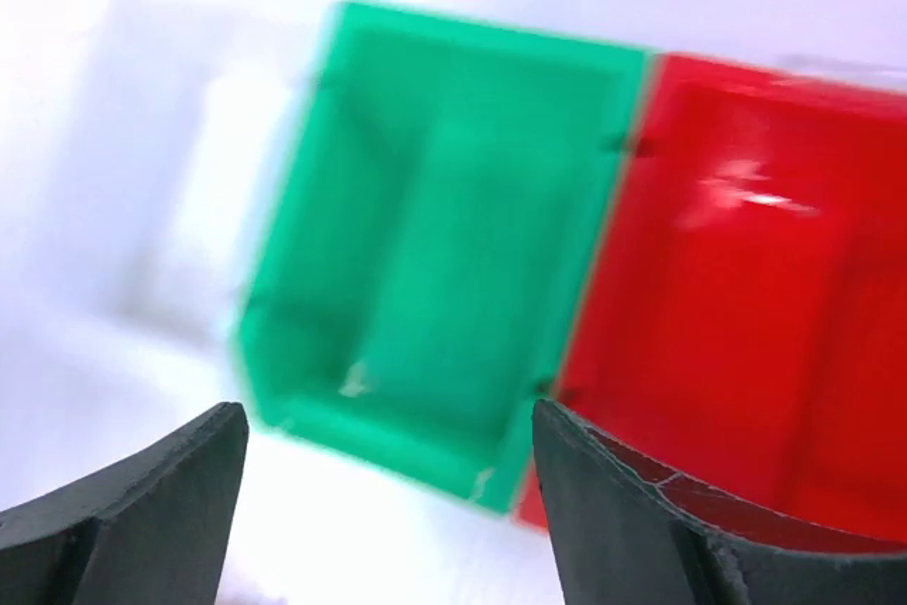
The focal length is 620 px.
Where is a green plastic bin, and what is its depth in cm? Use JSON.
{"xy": [437, 219], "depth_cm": 30.2}
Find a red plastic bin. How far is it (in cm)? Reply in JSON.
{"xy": [781, 347], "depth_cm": 26.3}
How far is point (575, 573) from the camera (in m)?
0.12
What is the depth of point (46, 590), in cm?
6.5
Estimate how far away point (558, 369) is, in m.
0.21
